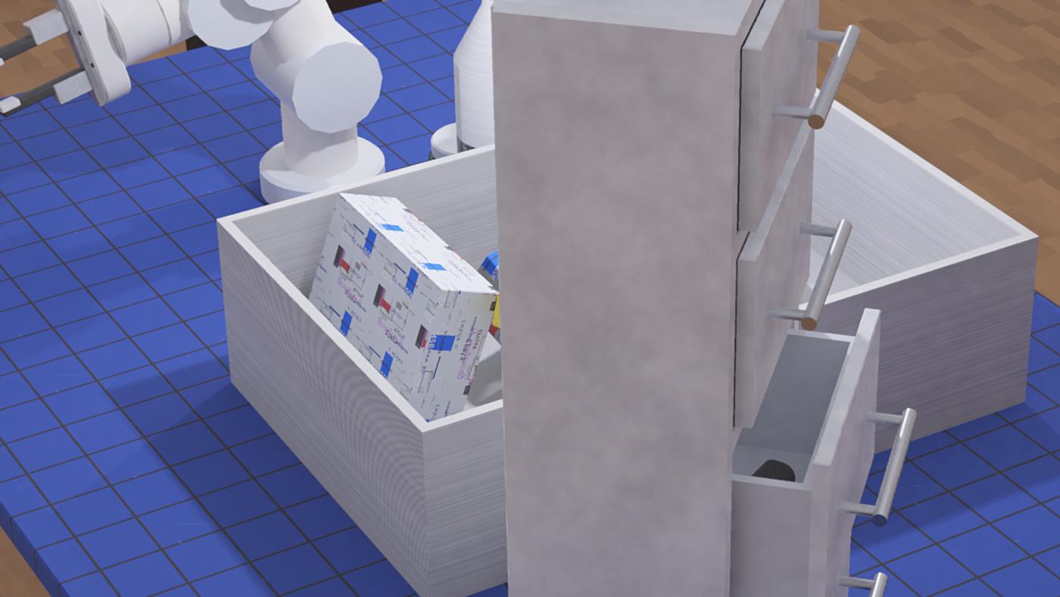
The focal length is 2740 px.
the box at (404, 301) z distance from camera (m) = 2.35
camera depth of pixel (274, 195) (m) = 2.79
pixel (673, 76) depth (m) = 1.70
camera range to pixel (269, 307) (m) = 2.37
